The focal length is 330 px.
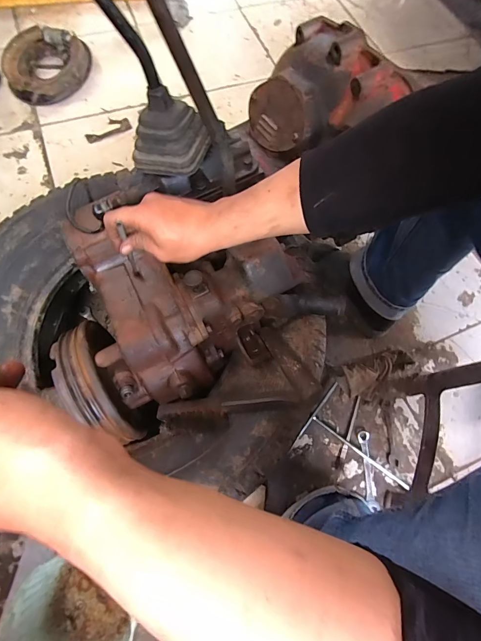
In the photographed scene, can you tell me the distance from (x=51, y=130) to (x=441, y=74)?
1294 millimetres

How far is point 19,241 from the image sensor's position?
60.4 centimetres

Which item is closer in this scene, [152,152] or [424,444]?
[152,152]

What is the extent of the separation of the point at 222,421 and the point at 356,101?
1.666ft

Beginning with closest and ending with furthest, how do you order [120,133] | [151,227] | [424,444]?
[151,227], [424,444], [120,133]

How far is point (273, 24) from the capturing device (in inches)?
51.07

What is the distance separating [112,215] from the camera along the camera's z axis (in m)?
0.383

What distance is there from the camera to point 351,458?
0.697m

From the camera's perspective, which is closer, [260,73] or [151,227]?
[151,227]

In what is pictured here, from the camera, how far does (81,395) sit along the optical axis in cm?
47.7

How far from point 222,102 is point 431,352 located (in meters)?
0.993

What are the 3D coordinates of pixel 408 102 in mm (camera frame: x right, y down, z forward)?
(136, -176, 278)

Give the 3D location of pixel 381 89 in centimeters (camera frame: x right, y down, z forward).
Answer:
(18.6, -30.3, 45.0)

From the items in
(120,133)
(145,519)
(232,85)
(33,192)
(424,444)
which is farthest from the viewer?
(232,85)

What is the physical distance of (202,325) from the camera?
50.5 centimetres

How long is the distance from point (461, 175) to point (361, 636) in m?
0.316

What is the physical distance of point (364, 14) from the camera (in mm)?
1331

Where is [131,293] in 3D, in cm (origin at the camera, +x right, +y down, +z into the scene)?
(-17.3, -4.1, 52.2)

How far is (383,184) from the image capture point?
308 mm

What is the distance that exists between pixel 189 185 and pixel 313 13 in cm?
137.0

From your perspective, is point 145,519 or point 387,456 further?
point 387,456

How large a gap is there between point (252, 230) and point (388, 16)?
1547 millimetres

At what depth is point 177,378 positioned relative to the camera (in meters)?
0.519
